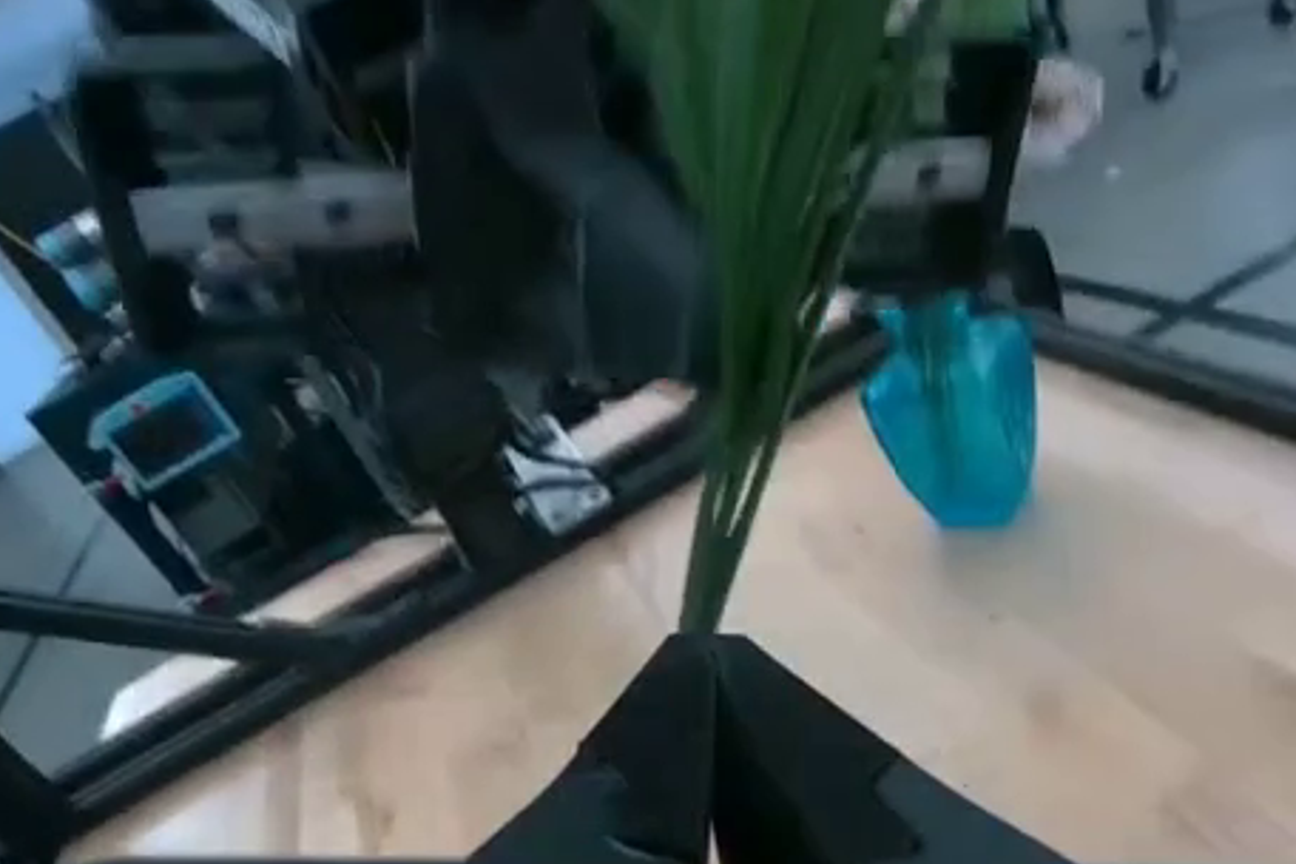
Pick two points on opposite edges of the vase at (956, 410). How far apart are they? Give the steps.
Physical span: about 8.4 cm
Endpoints: (865, 410), (1033, 410)
Span in pixels = 1033 - 865 = 168 px
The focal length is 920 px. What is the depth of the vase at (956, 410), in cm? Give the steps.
Distance = focal length * physical span / span in pixels = 920 * 8.4 / 168 = 46.0 cm
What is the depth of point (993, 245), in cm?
20.3
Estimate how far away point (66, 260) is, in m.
2.322
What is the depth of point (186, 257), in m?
0.168
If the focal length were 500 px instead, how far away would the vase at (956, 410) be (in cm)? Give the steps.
Distance = focal length * physical span / span in pixels = 500 * 8.4 / 168 = 25.0 cm
